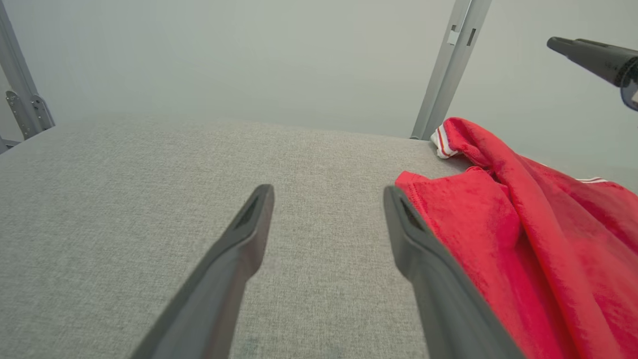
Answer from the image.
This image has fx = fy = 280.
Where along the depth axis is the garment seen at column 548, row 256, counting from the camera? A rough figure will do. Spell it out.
Nineteen centimetres
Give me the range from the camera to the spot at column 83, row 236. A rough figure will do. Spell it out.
Twenty centimetres
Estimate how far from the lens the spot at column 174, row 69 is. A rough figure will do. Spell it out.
Sixty-four centimetres
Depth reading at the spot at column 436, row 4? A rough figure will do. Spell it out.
Fifty-five centimetres
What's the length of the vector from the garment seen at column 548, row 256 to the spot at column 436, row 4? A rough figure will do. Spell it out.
Fifty-five centimetres
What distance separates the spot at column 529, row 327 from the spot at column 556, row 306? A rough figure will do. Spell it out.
Three centimetres
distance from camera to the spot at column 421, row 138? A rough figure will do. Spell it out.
Seventy-three centimetres
